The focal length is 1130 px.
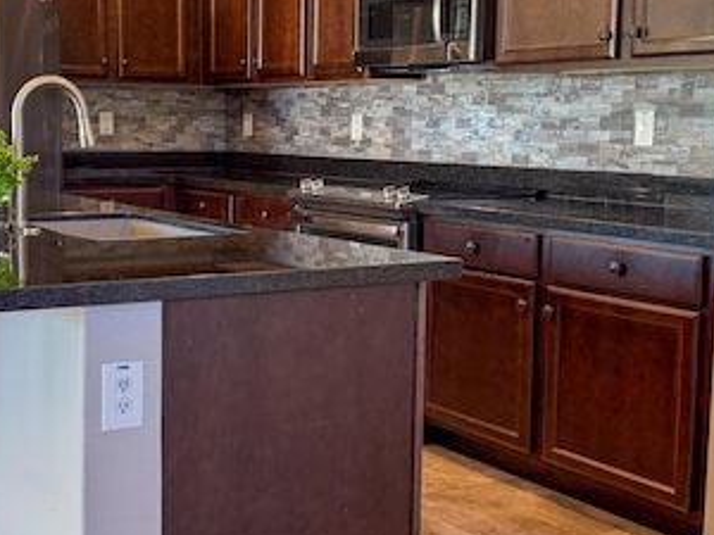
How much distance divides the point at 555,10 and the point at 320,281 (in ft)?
6.52

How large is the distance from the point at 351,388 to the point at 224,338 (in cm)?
31

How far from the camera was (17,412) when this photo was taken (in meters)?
2.01

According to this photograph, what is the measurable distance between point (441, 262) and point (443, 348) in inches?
66.3

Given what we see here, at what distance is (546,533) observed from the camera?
331cm

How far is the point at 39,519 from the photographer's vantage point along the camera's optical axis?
198 centimetres

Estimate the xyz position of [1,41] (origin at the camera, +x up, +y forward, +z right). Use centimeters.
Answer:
(96, 464, -151)

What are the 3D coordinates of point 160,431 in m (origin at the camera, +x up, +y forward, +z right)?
(-0.29, 1.94, -0.34)

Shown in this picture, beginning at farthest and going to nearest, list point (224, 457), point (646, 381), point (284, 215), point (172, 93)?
point (172, 93)
point (284, 215)
point (646, 381)
point (224, 457)

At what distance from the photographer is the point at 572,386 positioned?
3434mm

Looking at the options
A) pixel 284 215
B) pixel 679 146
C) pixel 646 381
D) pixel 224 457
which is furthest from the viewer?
pixel 284 215

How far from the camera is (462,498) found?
3.57 metres

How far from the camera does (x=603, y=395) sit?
3.34 metres

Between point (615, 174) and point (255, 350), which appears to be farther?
point (615, 174)

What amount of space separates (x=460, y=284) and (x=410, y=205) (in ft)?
1.10

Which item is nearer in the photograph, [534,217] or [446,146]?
[534,217]

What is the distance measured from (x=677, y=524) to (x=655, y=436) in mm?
250

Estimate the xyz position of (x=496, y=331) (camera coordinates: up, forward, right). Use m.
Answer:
(-0.20, 3.67, 0.43)

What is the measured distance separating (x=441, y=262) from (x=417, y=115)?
2732 millimetres

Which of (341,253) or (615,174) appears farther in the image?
(615,174)

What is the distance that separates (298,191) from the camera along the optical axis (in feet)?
14.7

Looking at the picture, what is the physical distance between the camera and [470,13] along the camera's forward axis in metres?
3.97

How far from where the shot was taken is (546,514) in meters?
3.46
